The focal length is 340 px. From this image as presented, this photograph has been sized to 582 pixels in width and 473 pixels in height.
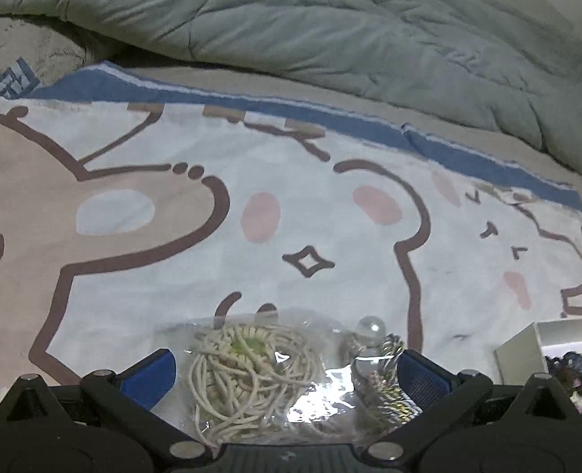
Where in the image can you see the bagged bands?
[251,373]

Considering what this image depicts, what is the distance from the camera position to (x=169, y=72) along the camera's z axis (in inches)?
16.40

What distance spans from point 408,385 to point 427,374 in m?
0.02

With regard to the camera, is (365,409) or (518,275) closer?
(365,409)

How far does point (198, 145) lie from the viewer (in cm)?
28.3

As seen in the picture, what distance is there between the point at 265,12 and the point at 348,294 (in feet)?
1.36

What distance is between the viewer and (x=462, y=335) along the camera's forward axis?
0.23 meters

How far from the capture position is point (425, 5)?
1.888 feet

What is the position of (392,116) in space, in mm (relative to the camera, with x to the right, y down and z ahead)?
(144, -174, 447)

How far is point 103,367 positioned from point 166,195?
13.9cm

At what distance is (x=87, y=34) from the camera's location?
367mm

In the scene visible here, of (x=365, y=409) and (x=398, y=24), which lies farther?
(x=398, y=24)

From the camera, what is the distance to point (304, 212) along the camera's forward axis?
26.5 cm

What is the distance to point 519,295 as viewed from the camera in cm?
27.3

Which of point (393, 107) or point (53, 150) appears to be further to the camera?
point (393, 107)

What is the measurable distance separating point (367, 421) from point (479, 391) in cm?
10.0

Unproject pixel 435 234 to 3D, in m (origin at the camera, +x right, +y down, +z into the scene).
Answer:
(0.132, -0.004, 0.288)

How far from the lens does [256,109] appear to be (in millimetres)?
332
